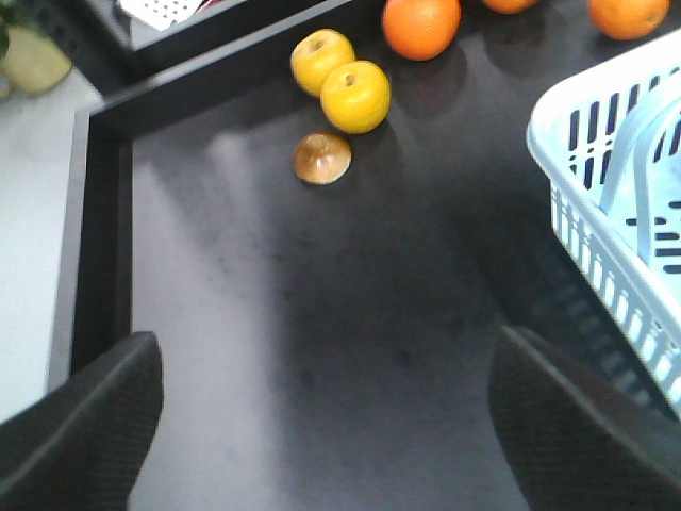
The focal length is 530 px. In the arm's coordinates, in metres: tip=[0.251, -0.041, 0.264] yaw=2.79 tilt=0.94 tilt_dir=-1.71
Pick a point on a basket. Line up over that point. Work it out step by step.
Basket: pixel (603, 132)
Spot straight below the gripper: (442, 494)
Offset right in the image ≈ 0.162 m
Offset up in the image ≈ 0.258 m
Image right, in the arm's axes = (cos(yaw), sin(yaw)) = (cos(2.79), sin(2.79)) = (-0.939, 0.344)
Image up, in the arm's axes = (-sin(yaw), cos(yaw)) = (-0.344, -0.939)
Move = offset right × image right + offset up × image up = 0.162 × (-0.939, 0.344) + 0.258 × (-0.344, -0.939) = (-0.241, -0.187) m
New position = tip + move = (0.251, -0.041) + (-0.241, -0.187) = (0.010, -0.228) m
Distance to move = √((-0.241)² + (-0.187)²) = 0.305 m
Lined up before the move (within 0.02 m)? 0.305 ≥ 0.02, so no
